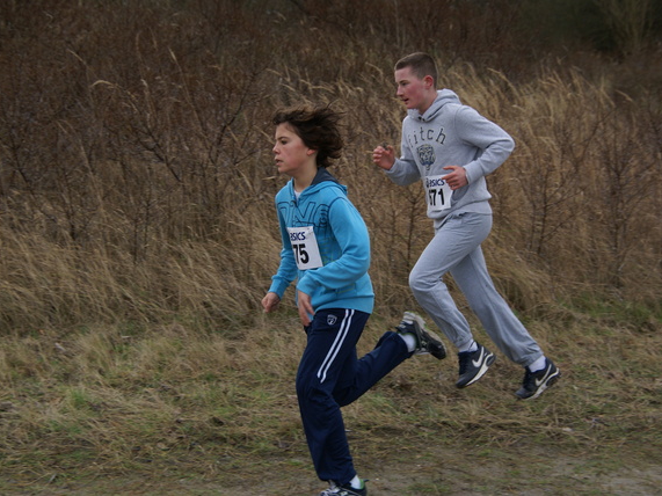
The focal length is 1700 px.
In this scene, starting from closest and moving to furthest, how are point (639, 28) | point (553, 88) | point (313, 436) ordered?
point (313, 436), point (553, 88), point (639, 28)

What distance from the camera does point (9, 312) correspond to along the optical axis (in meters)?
11.8

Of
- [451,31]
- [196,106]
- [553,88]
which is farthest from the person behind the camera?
[451,31]

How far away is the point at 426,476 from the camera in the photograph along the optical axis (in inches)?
306

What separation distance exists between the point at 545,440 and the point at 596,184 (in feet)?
20.2

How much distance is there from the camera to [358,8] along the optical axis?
2486 centimetres

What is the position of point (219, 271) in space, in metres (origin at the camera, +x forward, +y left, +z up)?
(12.72, 0.83, -0.18)

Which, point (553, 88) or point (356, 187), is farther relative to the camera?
point (553, 88)

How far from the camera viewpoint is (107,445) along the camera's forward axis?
8.32 metres

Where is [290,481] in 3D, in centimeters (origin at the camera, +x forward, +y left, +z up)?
(772, 18, -106)

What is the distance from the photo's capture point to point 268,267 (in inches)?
500

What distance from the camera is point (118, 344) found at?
11.1 m

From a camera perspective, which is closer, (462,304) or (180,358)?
(180,358)

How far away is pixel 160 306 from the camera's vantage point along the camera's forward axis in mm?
12223

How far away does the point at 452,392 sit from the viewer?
9.70 metres

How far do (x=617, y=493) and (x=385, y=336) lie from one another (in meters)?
1.40

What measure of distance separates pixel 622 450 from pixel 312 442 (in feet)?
6.66

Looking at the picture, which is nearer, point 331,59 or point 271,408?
point 271,408

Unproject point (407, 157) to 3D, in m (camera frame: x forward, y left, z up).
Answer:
(9.58, -0.43, 0.51)

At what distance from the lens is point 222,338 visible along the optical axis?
37.0 feet

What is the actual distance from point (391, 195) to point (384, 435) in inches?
211

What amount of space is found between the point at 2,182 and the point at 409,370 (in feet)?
17.8

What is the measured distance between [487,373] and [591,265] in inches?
124
